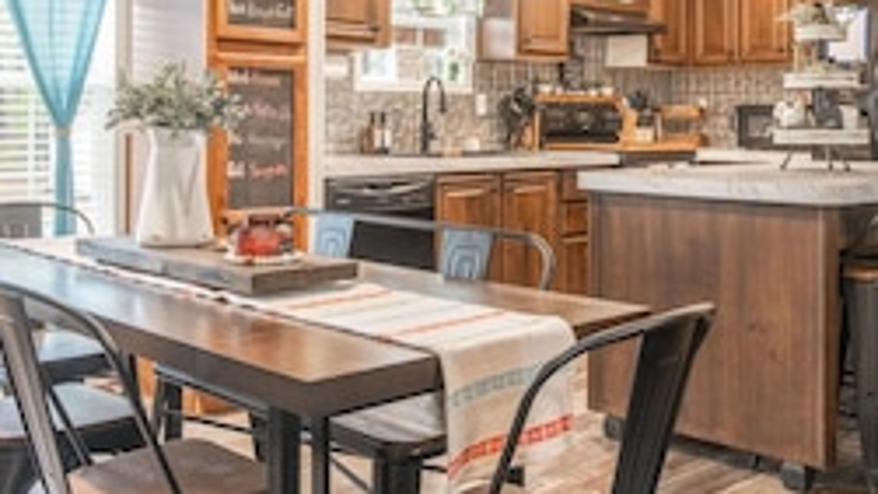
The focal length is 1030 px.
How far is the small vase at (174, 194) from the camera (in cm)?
265.0
